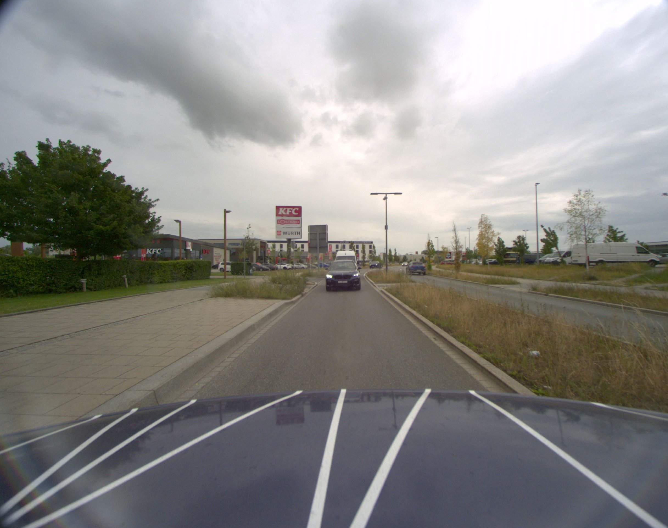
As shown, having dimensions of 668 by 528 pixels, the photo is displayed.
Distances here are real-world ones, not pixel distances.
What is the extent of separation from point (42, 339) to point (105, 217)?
7.54 meters

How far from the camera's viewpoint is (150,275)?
49.5ft

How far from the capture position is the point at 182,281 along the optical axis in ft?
57.7

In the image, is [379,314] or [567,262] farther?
[567,262]

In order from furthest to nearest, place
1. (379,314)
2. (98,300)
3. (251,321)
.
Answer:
(98,300)
(379,314)
(251,321)

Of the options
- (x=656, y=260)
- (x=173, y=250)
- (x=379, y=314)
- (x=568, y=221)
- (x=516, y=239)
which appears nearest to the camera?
(x=379, y=314)

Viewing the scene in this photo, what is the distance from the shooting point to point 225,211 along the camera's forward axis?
2153 cm

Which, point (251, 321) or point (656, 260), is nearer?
point (251, 321)

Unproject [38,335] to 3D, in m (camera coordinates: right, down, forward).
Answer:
(-5.93, 1.43, 5.30)

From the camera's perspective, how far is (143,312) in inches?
294

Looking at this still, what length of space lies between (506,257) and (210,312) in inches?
1825

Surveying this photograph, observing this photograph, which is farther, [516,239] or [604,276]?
[516,239]

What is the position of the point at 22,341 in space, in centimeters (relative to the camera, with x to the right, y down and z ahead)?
(-577, 144, 491)

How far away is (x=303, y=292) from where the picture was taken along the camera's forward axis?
1171cm

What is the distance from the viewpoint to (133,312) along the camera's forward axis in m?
7.53

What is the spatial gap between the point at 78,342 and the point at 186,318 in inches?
85.8

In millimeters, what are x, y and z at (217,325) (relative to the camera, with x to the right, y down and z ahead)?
(-2803, 1485, 6168)

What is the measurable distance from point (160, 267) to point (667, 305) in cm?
2235

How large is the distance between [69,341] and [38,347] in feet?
1.22

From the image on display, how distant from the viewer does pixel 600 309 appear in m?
8.36

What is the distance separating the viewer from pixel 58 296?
34.1 feet

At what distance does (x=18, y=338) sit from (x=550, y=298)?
652 inches

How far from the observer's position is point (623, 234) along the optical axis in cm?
3448
